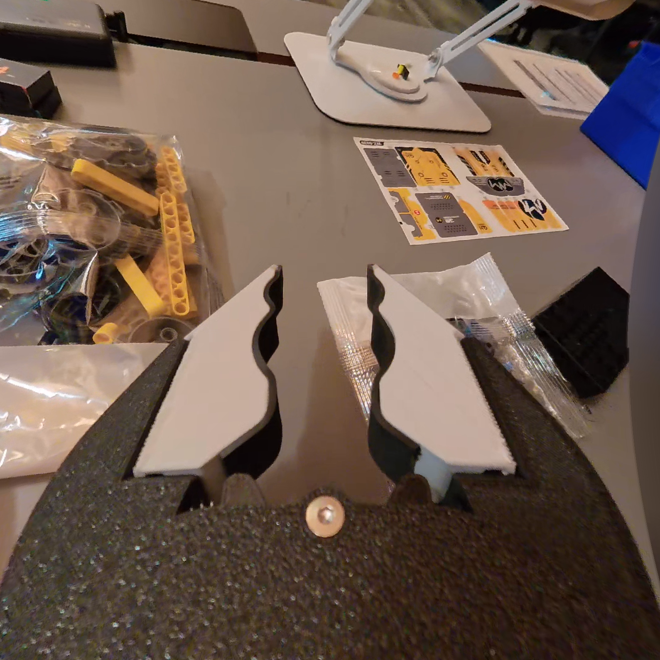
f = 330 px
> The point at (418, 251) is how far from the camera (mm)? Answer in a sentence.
Looking through the camera, the point at (418, 251) is about 253 mm away.
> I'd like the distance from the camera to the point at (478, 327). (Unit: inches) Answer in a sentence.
The point at (478, 327) sits 8.5 in from the camera.
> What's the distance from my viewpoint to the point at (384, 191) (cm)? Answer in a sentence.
The point at (384, 191) has a depth from the camera of 27.5 cm.
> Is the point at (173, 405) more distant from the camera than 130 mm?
Nope.
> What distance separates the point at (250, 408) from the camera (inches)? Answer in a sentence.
The distance between the lens and the point at (250, 408) is 3.0 in.
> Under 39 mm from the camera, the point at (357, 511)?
Nope.
